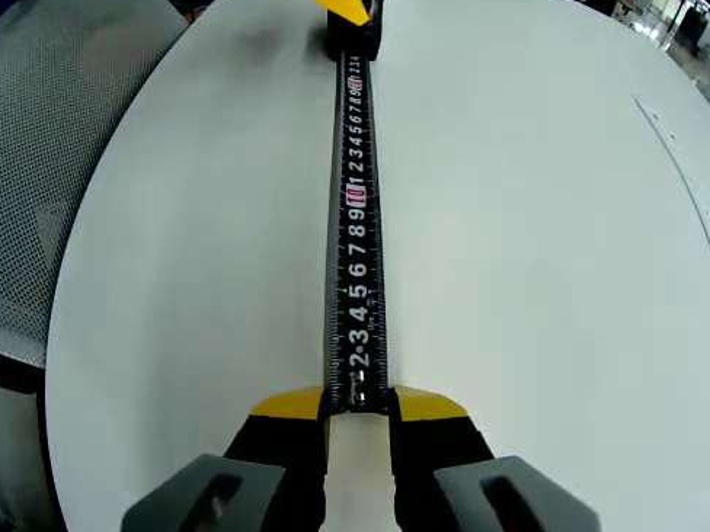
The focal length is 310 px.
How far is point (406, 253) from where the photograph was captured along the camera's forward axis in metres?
0.153

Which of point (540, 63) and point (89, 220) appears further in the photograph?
point (540, 63)

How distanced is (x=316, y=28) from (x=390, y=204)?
22.8 cm

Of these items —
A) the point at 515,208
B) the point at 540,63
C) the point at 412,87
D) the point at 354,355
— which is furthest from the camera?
the point at 540,63

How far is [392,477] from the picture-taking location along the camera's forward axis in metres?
0.114

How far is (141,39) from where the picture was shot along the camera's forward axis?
228 millimetres

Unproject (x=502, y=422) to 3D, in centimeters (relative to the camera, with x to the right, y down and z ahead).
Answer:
(7.0, 7.6, 12.2)

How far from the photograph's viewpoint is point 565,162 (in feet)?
0.579

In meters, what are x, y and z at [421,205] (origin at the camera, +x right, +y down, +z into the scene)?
(0.036, -0.032, 0.163)

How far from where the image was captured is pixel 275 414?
0.086 metres

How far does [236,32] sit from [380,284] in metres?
0.324

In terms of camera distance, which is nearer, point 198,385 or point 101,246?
point 198,385

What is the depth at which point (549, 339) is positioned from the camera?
0.444 ft

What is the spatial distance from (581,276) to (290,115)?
214 millimetres

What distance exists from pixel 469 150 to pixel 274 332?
157mm

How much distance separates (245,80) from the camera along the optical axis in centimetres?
21.1

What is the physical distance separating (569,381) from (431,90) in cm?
21.4

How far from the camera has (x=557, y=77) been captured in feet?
0.716

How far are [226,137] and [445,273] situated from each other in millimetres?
166

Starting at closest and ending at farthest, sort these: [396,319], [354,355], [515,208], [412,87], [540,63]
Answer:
1. [354,355]
2. [396,319]
3. [515,208]
4. [412,87]
5. [540,63]

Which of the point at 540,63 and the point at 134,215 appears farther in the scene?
the point at 540,63

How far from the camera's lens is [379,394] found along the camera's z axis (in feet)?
0.366

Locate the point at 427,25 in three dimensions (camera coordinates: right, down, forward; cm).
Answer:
(7.7, -25.0, 24.5)
